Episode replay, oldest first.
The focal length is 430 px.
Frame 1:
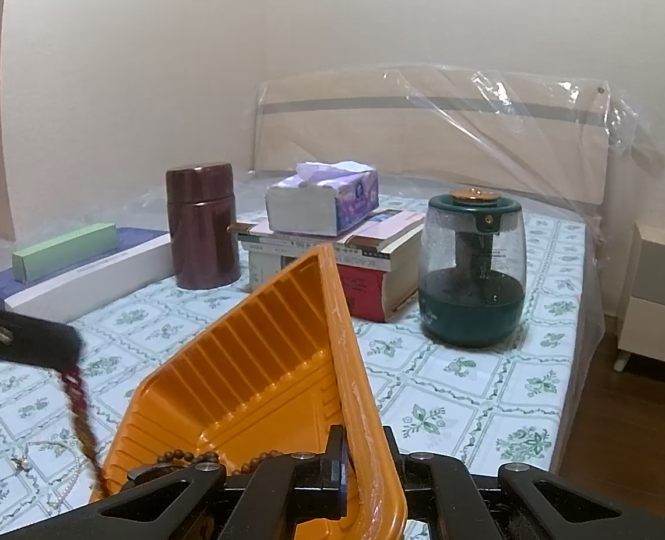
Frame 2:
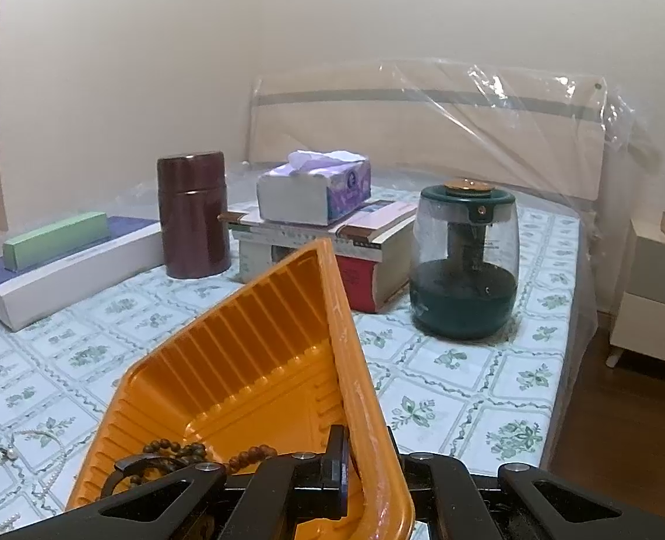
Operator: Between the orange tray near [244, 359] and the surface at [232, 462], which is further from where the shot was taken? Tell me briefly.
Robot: Looks like the orange tray near [244, 359].
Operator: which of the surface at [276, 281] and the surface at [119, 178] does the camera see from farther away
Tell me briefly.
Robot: The surface at [119, 178] is further.
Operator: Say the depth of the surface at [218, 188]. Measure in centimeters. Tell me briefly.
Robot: The surface at [218, 188] sits about 64 cm away.
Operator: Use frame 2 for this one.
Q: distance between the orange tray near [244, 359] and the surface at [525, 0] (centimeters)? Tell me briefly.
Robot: About 166 cm, straight-line.
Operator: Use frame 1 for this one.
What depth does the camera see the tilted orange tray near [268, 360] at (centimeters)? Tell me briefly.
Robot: Close to 33 cm.
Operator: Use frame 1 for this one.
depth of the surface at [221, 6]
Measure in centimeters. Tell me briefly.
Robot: 166 cm, roughly.
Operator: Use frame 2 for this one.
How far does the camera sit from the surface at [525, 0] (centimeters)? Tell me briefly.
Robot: 129 cm from the camera.
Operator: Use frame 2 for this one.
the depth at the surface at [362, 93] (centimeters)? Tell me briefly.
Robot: 170 cm from the camera.
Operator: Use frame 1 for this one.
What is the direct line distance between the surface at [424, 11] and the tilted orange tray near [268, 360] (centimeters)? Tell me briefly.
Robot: Approximately 169 cm.
